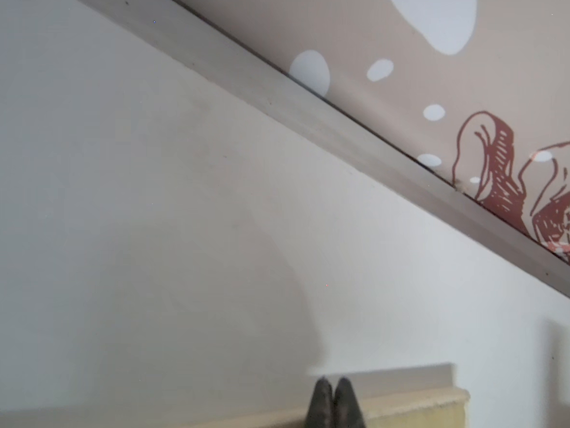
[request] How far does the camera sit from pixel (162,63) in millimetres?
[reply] ~102 mm
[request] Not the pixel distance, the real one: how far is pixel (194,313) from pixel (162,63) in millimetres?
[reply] ~69 mm
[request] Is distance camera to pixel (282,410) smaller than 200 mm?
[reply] Yes
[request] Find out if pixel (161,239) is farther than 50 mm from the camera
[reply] Yes
